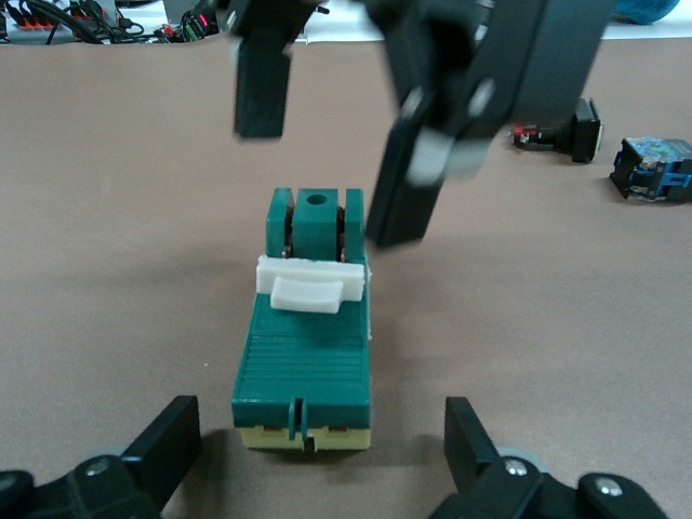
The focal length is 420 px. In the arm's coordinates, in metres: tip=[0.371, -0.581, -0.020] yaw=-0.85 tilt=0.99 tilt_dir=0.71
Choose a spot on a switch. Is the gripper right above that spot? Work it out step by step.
Switch: pixel (305, 351)
Spot straight below the gripper: (323, 422)
Offset right in the picture ≈ -0.004 m
Offset up in the picture ≈ 0.001 m
Picture right, in the arm's axes = (cos(yaw), sin(yaw)) = (cos(-0.85), sin(-0.85)) = (0.660, -0.751)
Picture up, in the arm's axes = (-sin(yaw), cos(yaw)) = (0.751, 0.660)
Move = offset right × picture right + offset up × picture up = -0.004 × (0.660, -0.751) + 0.001 × (0.751, 0.660) = (-0.002, 0.004) m
New position = tip + move = (0.371, -0.581) + (-0.002, 0.004) = (0.369, -0.577) m
Length of the move = √((-0.002)² + 0.004²) = 0.004 m
Lined up (within 0.02 m)? 0.004 < 0.02, so yes
